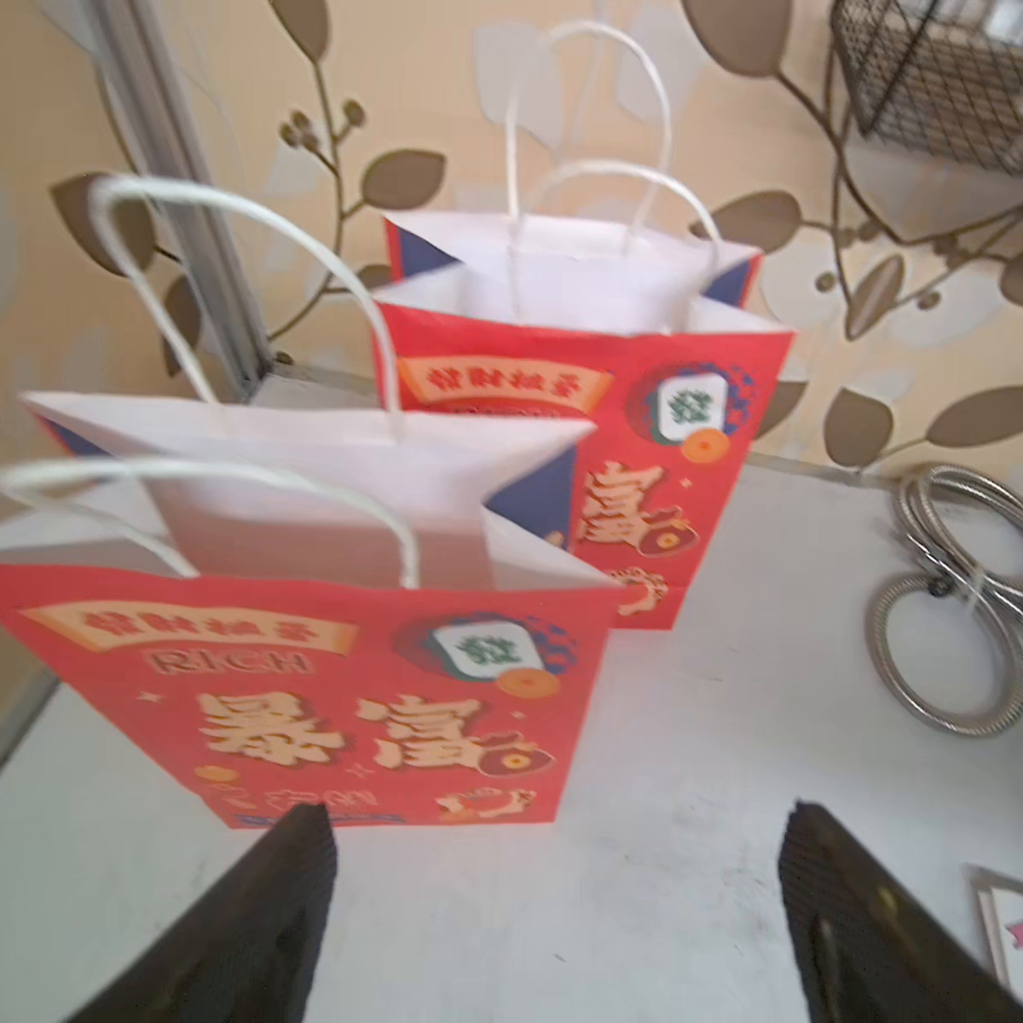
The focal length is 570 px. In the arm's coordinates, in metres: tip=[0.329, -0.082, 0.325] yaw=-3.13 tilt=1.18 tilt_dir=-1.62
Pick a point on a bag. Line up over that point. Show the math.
Bag: pixel (332, 641)
Going straight down, the gripper lands at: (483, 972)
Gap right in the picture ≈ -0.069 m
Gap up in the picture ≈ 0.075 m
Picture right, in the arm's axes = (cos(yaw), sin(yaw)) = (cos(-3.13), sin(-3.13)) = (-1.000, -0.012)
Picture up, in the arm's axes = (-sin(yaw), cos(yaw)) = (0.012, -1.000)
Move = gap right × picture right + gap up × picture up = -0.069 × (-1.000, -0.012) + 0.075 × (0.012, -1.000) = (0.070, -0.074) m
Target = tip + move = (0.329, -0.082) + (0.070, -0.074) = (0.399, -0.156) m
Distance to move = √(0.070² + (-0.074)²) = 0.102 m
Lined up before moving (within 0.02 m)? 0.102 ≥ 0.02, so no
